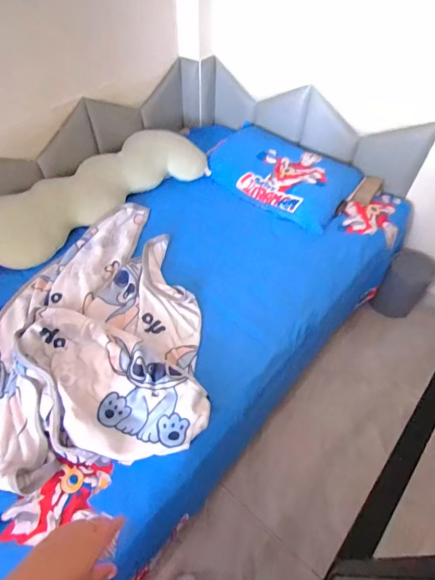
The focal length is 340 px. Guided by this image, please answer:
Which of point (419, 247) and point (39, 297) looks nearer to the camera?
point (39, 297)

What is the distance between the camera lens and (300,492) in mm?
1121

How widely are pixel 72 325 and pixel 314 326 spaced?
72.9 centimetres

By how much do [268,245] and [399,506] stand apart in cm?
93.2

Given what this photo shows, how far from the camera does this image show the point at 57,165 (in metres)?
1.29

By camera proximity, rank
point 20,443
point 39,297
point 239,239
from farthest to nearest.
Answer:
point 239,239 → point 39,297 → point 20,443

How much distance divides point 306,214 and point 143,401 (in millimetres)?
871

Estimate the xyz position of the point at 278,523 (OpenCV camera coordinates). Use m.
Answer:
(0.194, 0.743, 1.068)

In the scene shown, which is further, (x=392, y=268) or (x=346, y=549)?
(x=392, y=268)

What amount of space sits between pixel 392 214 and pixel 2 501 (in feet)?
4.82

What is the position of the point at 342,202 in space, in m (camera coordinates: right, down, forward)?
(0.461, -0.322, 1.327)

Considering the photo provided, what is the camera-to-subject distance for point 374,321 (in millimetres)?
1459

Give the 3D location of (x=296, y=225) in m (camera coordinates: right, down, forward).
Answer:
(0.283, -0.231, 1.284)

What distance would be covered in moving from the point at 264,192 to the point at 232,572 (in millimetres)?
1246

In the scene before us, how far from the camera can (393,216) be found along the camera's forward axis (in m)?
1.34

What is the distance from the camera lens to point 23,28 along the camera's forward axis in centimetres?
96.3

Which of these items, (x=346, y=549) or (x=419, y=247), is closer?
(x=346, y=549)

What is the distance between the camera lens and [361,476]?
1111 millimetres

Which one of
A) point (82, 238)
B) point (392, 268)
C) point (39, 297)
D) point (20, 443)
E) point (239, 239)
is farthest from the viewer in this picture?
point (392, 268)

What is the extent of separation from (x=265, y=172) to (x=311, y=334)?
0.66 m

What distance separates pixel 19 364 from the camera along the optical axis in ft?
2.58

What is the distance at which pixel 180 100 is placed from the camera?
1511mm

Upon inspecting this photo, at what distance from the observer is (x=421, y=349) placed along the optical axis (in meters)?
1.39
